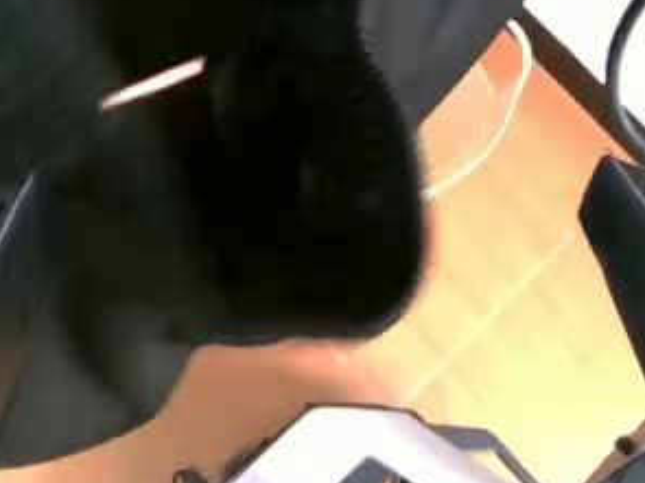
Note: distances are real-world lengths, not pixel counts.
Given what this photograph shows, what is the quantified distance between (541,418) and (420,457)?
0.455 m

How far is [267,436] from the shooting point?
4.136 feet

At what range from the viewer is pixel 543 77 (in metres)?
1.632

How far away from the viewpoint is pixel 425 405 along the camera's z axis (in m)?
1.338

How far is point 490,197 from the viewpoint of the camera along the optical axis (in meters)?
1.507

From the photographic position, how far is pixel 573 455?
4.541 ft

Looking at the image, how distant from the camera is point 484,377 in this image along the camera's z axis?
138.3 centimetres

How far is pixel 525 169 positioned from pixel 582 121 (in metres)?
0.205

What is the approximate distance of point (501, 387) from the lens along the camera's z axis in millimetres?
1386

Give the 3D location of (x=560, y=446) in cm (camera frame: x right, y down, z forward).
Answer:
(44.7, 38.6, 138.3)

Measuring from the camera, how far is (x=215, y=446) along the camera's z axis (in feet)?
4.060

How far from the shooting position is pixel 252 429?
49.46 inches

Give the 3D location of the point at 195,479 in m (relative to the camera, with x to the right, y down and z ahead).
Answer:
(-0.179, 0.334, 0.998)

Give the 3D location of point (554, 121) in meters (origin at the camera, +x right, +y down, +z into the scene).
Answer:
(0.513, -0.271, 1.609)
